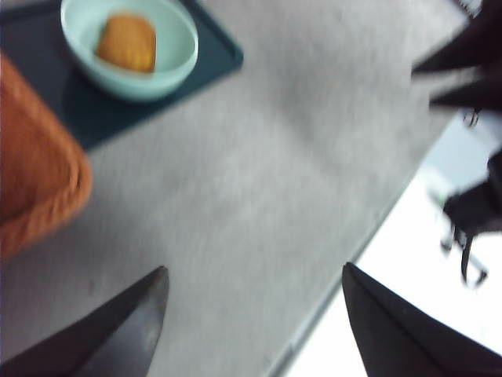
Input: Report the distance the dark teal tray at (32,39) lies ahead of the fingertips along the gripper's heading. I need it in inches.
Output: That'd be 10.7 inches.
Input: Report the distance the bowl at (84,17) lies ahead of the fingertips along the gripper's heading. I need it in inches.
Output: That'd be 11.1 inches.
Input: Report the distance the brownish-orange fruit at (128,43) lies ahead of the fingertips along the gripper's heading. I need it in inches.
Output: That'd be 10.5 inches.
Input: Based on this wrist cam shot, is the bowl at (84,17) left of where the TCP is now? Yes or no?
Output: yes
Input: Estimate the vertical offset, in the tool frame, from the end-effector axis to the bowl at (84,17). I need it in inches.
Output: The up/down offset of the bowl at (84,17) from the tool axis, in the gripper's frame, is 4.1 inches up.
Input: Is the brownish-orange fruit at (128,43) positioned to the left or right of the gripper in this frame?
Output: The brownish-orange fruit at (128,43)? left.
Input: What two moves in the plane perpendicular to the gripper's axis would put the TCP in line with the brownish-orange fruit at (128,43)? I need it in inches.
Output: Move 4.9 inches to the left and 3.2 inches up.
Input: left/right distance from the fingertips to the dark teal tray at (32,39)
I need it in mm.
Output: It comes to 220 millimeters to the left.
